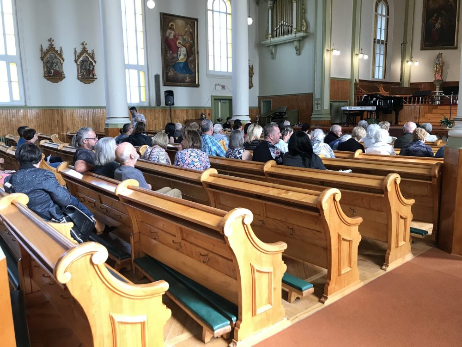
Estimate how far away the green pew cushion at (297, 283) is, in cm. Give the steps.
Edge pixels: (283, 275), (312, 287)
Actual span ≈ 21.2 cm
Span in pixels = √((312 - 283)² + (287 - 275)²) = 31 px
Focal length ≈ 370 px
Distance from the camera = focal length × actual span / span in pixels = 370 × 21.2 / 31 = 253.0 cm
